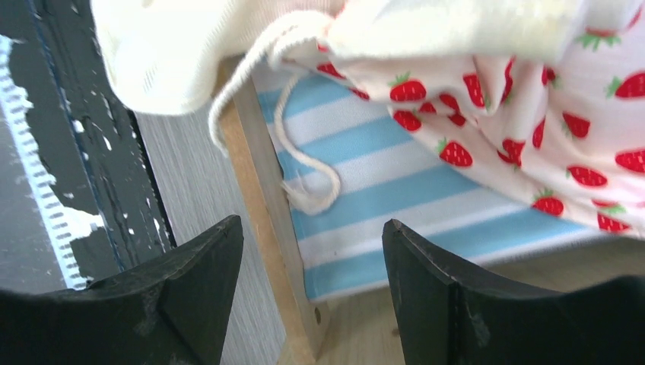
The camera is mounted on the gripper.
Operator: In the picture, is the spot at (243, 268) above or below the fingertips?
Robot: Below
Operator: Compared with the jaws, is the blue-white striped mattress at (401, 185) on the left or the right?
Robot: Right
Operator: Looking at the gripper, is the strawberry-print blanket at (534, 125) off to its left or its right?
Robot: Right
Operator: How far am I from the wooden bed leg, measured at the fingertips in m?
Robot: 0.053 meters
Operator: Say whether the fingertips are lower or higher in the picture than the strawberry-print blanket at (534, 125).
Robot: Lower
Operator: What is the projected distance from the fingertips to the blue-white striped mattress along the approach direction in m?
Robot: 0.048 meters
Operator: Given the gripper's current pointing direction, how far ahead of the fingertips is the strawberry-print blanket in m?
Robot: 0.037 meters
